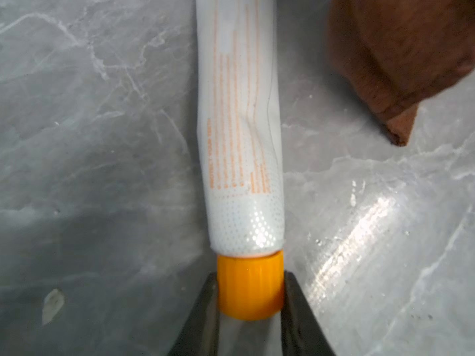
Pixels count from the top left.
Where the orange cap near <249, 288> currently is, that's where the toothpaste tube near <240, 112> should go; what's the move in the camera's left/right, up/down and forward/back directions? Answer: 0.5cm right / 6.6cm down / 1.9cm back.
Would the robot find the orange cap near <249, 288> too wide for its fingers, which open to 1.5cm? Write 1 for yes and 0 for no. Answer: 1
